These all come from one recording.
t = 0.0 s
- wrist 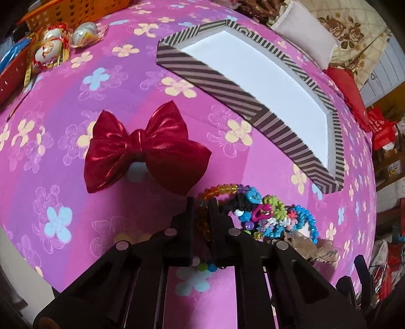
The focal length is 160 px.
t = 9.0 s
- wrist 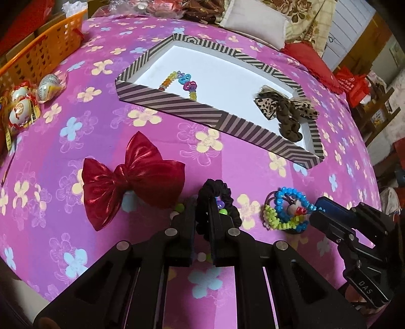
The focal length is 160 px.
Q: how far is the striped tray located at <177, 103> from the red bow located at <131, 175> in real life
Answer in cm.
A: about 9.9 cm
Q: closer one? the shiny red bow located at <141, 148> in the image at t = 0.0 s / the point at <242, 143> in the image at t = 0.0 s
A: the shiny red bow located at <141, 148> in the image at t = 0.0 s
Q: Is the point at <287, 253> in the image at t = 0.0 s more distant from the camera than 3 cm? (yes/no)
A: yes
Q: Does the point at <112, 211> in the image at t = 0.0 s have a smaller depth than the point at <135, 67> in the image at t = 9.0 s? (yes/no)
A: yes
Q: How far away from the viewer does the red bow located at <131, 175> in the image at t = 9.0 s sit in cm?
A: about 13.4 cm
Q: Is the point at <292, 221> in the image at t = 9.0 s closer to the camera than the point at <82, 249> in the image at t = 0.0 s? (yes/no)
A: no
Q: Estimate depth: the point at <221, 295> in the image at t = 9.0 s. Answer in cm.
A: about 12.1 cm
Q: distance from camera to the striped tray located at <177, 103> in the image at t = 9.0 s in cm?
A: about 17.6 cm
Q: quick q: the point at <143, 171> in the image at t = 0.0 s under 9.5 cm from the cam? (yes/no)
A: no
